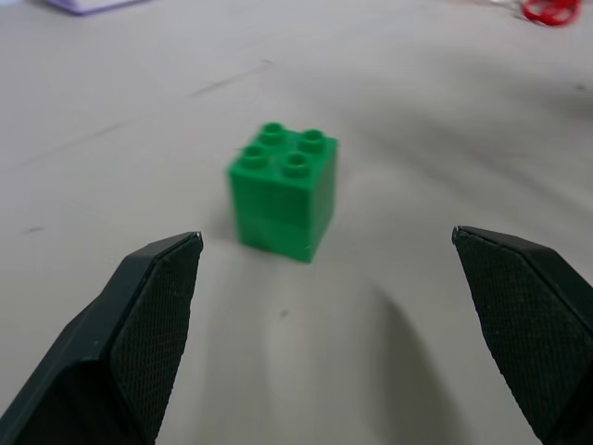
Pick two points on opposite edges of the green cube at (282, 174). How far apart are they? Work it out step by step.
Actual size ≈ 4.6 cm
Endpoints: (269, 251), (291, 130)
Apparent size = sqrt((291 - 269)^2 + (251 - 130)^2) = 123 px
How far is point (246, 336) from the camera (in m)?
0.113
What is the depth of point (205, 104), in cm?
22.4
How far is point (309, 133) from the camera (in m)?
0.130
